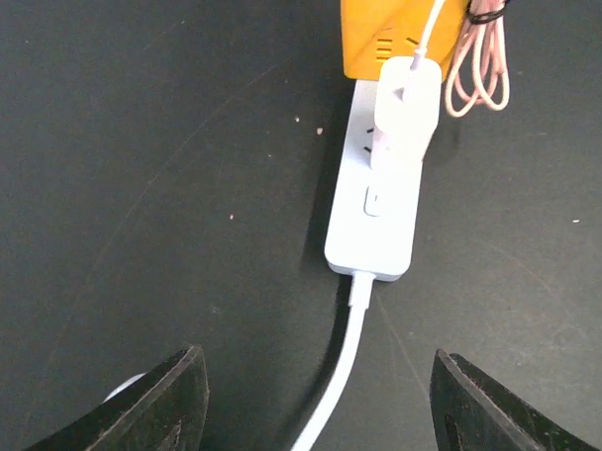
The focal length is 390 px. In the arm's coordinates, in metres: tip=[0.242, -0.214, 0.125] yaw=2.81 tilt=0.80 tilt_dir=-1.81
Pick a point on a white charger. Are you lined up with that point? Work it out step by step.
White charger: pixel (405, 119)
Spot straight below the gripper: (338, 377)
Offset right in the image ≈ 0.033 m
Offset up in the image ≈ 0.109 m
Image right, in the arm's axes = (cos(yaw), sin(yaw)) = (cos(2.81), sin(2.81)) = (-0.946, 0.326)
Image up, in the arm's axes = (-sin(yaw), cos(yaw)) = (-0.326, -0.946)
Move = offset right × image right + offset up × image up = 0.033 × (-0.946, 0.326) + 0.109 × (-0.326, -0.946) = (-0.067, -0.092) m
New position = tip + move = (0.242, -0.214) + (-0.067, -0.092) = (0.175, -0.306) m
Distance to move = √((-0.067)² + (-0.092)²) = 0.114 m
Lined up (within 0.02 m)? 0.114 ≥ 0.02, so no
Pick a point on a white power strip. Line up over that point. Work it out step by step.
White power strip: pixel (380, 212)
Spot straight below the gripper: (338, 377)
Offset right in the image ≈ 0.023 m
Offset up in the image ≈ 0.081 m
Image right, in the arm's axes = (cos(yaw), sin(yaw)) = (cos(2.81), sin(2.81)) = (-0.946, 0.326)
Image up, in the arm's axes = (-sin(yaw), cos(yaw)) = (-0.326, -0.946)
Move = offset right × image right + offset up × image up = 0.023 × (-0.946, 0.326) + 0.081 × (-0.326, -0.946) = (-0.048, -0.069) m
New position = tip + move = (0.242, -0.214) + (-0.048, -0.069) = (0.194, -0.283) m
Distance to move = √((-0.048)² + (-0.069)²) = 0.084 m
Lined up before the move (within 0.02 m)? 0.084 ≥ 0.02, so no
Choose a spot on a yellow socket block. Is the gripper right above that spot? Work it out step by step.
Yellow socket block: pixel (391, 40)
Spot straight below the gripper: (338, 377)
Offset right in the image ≈ 0.031 m
Offset up in the image ≈ 0.167 m
Image right, in the arm's axes = (cos(yaw), sin(yaw)) = (cos(2.81), sin(2.81)) = (-0.946, 0.326)
Image up, in the arm's axes = (-sin(yaw), cos(yaw)) = (-0.326, -0.946)
Move = offset right × image right + offset up × image up = 0.031 × (-0.946, 0.326) + 0.167 × (-0.326, -0.946) = (-0.084, -0.148) m
New position = tip + move = (0.242, -0.214) + (-0.084, -0.148) = (0.158, -0.362) m
Distance to move = √((-0.084)² + (-0.148)²) = 0.170 m
Lined up (within 0.02 m)? 0.170 ≥ 0.02, so no
